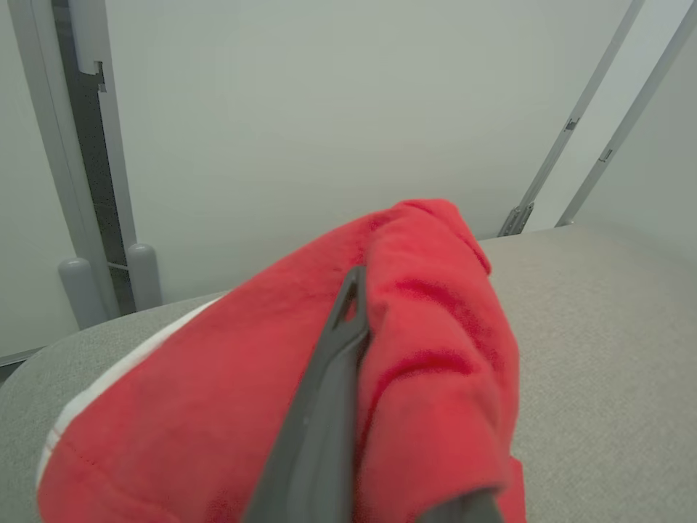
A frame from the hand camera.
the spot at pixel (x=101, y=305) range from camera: 58 cm
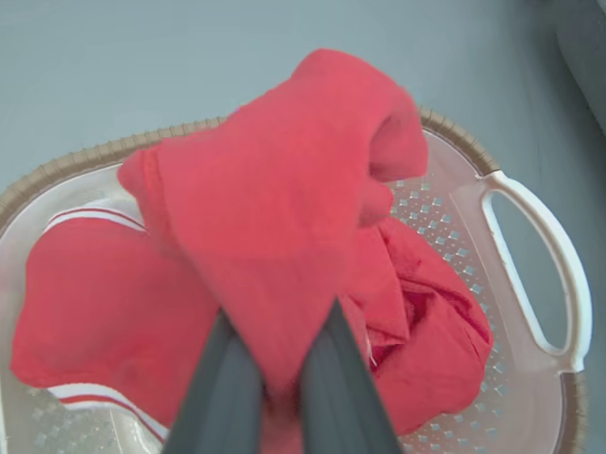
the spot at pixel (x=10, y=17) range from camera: 38 cm
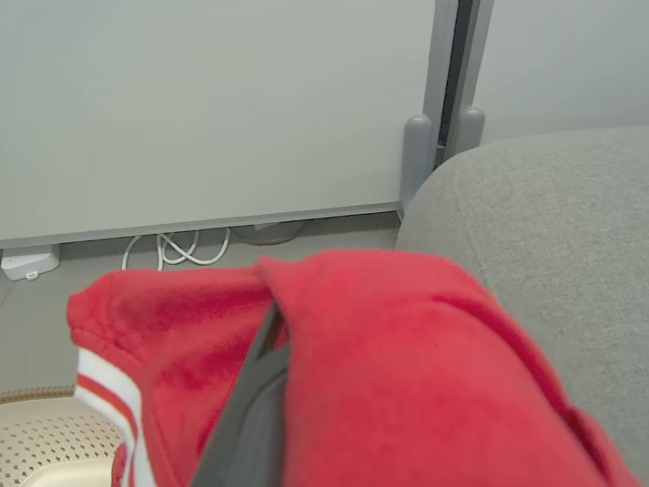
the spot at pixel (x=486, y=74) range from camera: 64 cm
